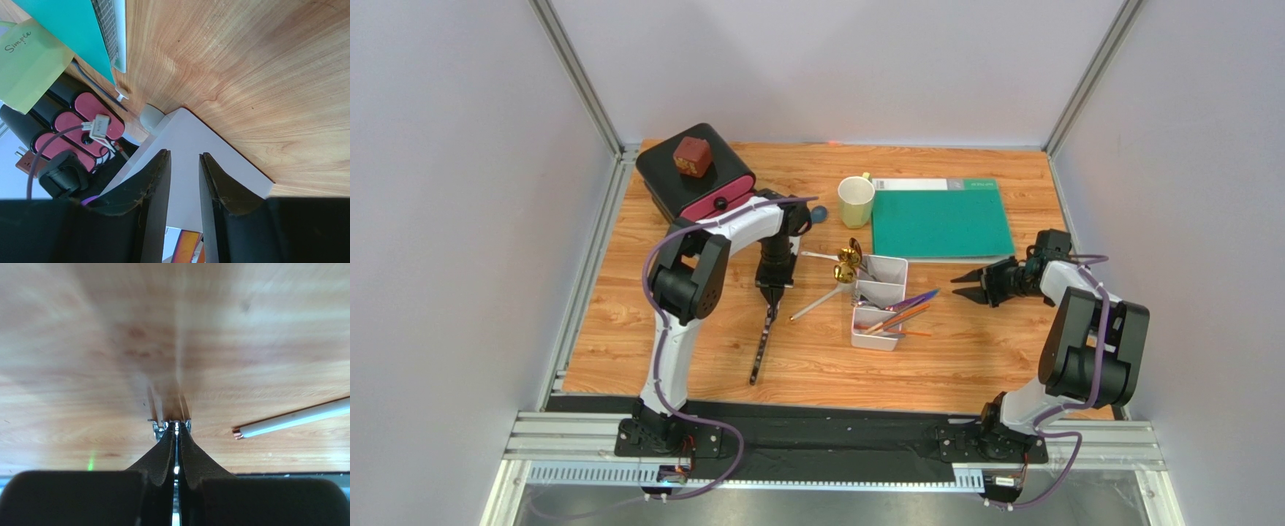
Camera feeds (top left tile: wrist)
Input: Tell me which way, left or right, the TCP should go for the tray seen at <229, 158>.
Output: right
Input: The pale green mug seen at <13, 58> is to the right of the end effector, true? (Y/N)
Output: N
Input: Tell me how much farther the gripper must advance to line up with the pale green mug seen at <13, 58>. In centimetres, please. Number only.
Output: 15.9
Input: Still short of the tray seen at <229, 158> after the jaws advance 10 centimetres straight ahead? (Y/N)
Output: N
